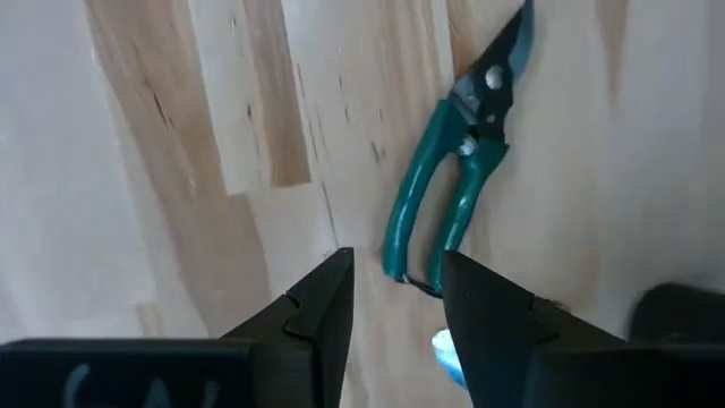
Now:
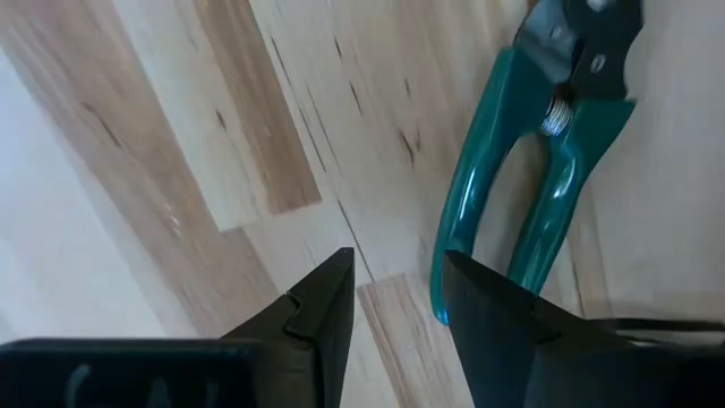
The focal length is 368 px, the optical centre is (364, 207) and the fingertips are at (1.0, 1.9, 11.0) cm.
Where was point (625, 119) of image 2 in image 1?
[503, 155]
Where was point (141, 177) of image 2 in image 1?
[174, 144]
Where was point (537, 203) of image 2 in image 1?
[454, 198]
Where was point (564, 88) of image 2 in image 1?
[473, 129]
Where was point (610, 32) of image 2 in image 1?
[497, 102]
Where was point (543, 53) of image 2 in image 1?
[463, 107]
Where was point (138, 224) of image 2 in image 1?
[159, 181]
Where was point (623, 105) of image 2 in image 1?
[503, 146]
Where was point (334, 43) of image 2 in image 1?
[338, 77]
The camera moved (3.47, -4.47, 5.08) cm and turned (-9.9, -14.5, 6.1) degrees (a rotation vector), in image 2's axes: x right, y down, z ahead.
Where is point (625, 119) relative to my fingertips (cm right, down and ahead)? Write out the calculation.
In image 1: (503, 155)
Lens distortion: small
Without the rotation = (503, 155) rotated by (9.9, 14.5, -6.1) degrees = (622, 51)
Disparity in y = 51 - 119 = -68 px
Pixels from centre = 51 - 207 = -156 px
Depth = (focal length * move down - pixels from centre * move ahead) / disparity = (368 * (-4.47) - (-156) * 5.08) / (-68) = (-1644.96 - (-792.48)) / (-68) = -852.48 / (-68) = 12.5 cm
Right of the camera = (x - centre x) * depth / focal length = (625 - 364) * 12.5 / 368 = 8.9 cm
Down from the camera = (y - centre y) * depth / focal length = (119 - 207) * 12.5 / 368 = -3.0 cm
Offset = (right, down, depth) - fingertips = (8.9, -3.0, 12.5) - (1.0, 1.9, 11.0) = (7.9, -4.9, 1.5) cm
Would the fingertips close on that exact spot? no
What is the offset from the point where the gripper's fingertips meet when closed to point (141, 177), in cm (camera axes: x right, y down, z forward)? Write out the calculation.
In image 1: (174, 144)
Lens distortion: small
Without the rotation = (174, 144) rotated by (9.9, 14.5, -6.1) degrees = (267, 100)
Disparity in x = 267 - 141 = 126 px
Pixels from centre = 267 - 364 = -97 px
Depth = (focal length * move right - pixels from centre * move ahead) / disparity = (368 * 3.47 - (-97) * 5.08) / 126 = (1276.96 - (-492.76)) / 126 = 1769.72 / 126 = 14.0 cm
Right of the camera = (x - centre x) * depth / focal length = (141 - 364) * 14.0 / 368 = -8.5 cm
Down from the camera = (y - centre y) * depth / focal length = (177 - 207) * 14.0 / 368 = -1.1 cm
Offset = (right, down, depth) - fingertips = (-8.5, -1.1, 14.0) - (1.0, 1.9, 11.0) = (-9.5, -3.0, 3.0) cm
Would the fingertips close on that exact spot? no
